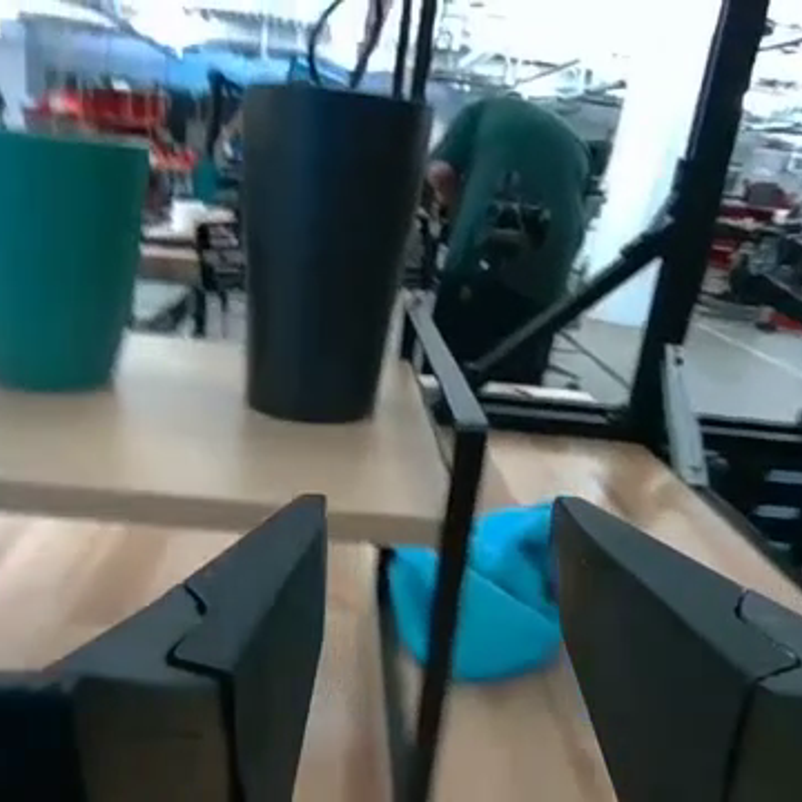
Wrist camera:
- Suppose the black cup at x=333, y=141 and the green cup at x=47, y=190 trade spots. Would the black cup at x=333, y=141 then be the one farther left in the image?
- Yes.
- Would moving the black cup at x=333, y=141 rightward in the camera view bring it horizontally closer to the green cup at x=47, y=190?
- No.
